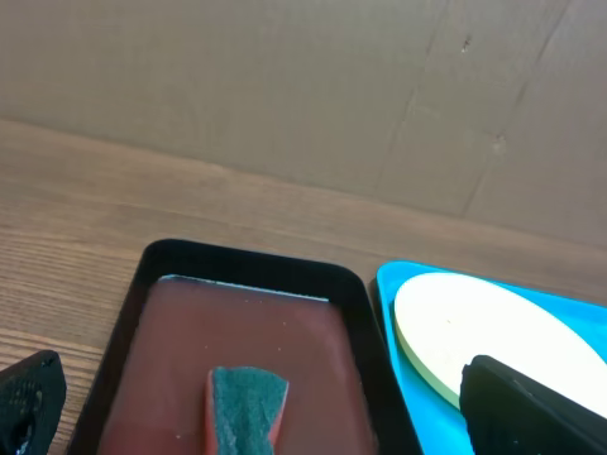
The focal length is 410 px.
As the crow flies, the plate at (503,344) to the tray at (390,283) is 11.6 centimetres.
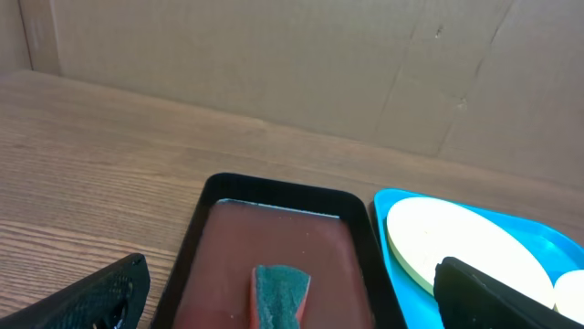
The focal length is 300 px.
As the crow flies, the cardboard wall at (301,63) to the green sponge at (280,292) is 41.5 centimetres.
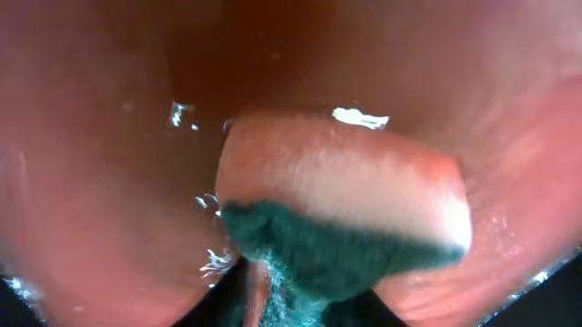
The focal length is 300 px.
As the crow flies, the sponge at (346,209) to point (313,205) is 0.8 centimetres.
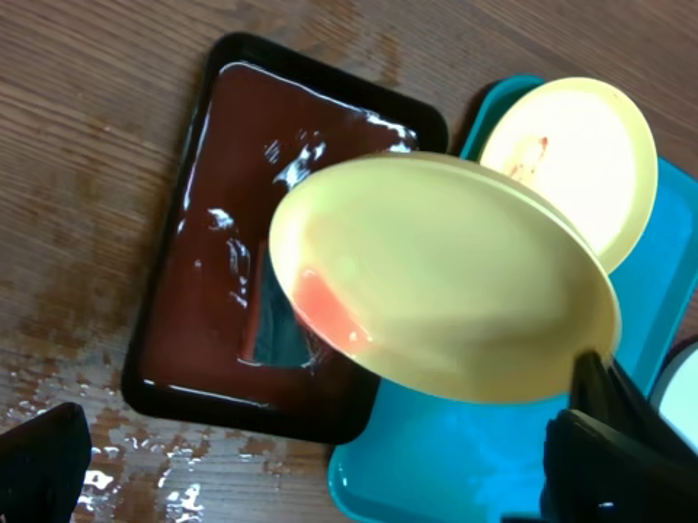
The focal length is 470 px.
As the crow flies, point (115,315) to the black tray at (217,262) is 8.4 centimetres.
